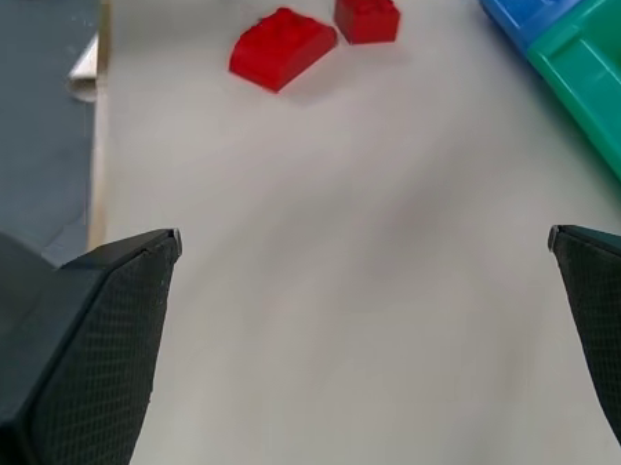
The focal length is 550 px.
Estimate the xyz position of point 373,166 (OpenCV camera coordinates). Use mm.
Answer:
(30, -31, 253)

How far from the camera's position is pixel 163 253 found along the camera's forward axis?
3.81 inches

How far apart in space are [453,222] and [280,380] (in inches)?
3.99

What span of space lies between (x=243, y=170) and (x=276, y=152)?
20 mm

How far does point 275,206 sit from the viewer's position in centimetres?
23.2

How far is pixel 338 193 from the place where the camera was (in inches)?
9.44

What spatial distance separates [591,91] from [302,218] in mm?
149

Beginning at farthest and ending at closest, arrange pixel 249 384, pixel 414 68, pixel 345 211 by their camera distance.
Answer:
pixel 414 68 > pixel 345 211 > pixel 249 384

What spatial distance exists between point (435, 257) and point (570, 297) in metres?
0.13

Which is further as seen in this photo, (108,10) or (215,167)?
(108,10)

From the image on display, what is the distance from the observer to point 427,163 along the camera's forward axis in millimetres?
257

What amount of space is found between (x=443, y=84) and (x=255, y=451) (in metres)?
0.22

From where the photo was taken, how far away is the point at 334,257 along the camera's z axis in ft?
0.71

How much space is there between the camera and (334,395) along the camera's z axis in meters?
0.18

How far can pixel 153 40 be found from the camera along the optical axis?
0.31 metres

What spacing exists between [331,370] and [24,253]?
0.33 metres

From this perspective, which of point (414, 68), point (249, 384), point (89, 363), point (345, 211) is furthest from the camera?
point (414, 68)

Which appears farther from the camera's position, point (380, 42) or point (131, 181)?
point (380, 42)

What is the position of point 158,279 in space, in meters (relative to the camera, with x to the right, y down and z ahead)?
(-0.025, 0.008, 0.093)

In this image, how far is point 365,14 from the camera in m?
0.30

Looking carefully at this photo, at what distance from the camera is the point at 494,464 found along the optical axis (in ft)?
0.55

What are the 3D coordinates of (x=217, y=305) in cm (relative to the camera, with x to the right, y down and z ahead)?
(-3.3, 2.6, 20.0)

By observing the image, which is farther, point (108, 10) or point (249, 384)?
point (108, 10)
